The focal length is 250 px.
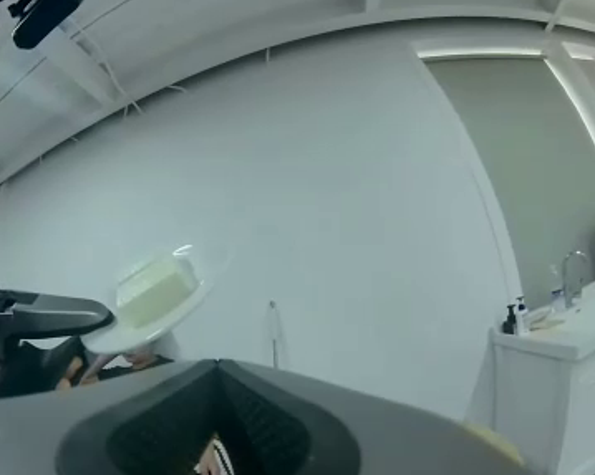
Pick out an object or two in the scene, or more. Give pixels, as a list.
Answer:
- plate (116, 338)

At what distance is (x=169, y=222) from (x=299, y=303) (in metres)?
0.81

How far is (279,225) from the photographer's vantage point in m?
1.21

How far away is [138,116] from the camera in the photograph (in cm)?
145.4

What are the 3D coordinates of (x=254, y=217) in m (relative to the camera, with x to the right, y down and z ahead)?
(-0.209, -0.099, 1.224)

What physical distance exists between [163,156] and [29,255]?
4.964 ft

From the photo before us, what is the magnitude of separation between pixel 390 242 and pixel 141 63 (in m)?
1.80

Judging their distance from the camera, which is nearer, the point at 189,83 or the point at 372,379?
the point at 372,379

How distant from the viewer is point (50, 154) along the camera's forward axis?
4.956 feet

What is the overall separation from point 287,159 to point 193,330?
99.2cm

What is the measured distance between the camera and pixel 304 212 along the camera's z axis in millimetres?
1210

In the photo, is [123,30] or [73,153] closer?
[123,30]

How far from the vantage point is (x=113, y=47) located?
1013mm

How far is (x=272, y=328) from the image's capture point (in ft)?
3.62

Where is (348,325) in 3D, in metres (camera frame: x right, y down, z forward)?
(0.231, 0.376, 1.087)

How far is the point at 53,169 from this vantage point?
1.46 meters

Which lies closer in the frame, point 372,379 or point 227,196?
point 372,379

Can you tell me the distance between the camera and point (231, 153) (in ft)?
4.31
